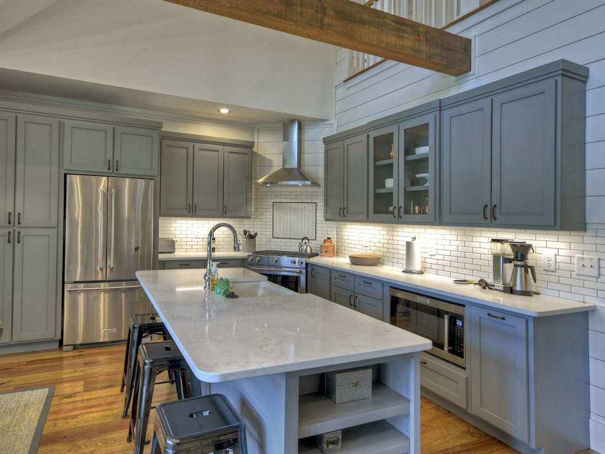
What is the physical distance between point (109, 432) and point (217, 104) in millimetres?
3468

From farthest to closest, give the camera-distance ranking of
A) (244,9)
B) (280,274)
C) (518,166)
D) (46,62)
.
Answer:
(280,274), (46,62), (518,166), (244,9)

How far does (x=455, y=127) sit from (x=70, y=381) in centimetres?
378

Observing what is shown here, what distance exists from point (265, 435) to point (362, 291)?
7.80 feet

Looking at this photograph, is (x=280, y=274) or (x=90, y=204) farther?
(x=280, y=274)

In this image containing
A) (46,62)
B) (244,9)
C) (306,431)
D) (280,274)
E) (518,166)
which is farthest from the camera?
(280,274)

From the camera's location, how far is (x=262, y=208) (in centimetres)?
566

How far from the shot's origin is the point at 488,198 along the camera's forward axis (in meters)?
2.96

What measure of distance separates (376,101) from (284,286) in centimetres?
247

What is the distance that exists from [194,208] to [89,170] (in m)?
1.33

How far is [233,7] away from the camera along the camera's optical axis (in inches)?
91.2

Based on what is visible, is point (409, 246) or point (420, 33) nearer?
point (420, 33)

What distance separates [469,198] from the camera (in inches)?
123

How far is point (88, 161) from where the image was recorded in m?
4.03

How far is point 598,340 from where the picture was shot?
2.65m

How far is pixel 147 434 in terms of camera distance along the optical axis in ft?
8.41

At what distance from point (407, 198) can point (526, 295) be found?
4.21 feet

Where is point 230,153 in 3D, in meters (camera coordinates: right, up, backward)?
(-0.96, 0.97, -5.21)

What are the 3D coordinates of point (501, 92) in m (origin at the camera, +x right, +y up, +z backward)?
(1.37, 0.94, -2.85)

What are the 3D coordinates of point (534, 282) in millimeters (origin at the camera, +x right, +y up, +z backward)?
(1589, -376, -2902)

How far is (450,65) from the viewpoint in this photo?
131 inches

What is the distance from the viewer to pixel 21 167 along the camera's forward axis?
12.3 feet

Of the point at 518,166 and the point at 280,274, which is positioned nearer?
the point at 518,166
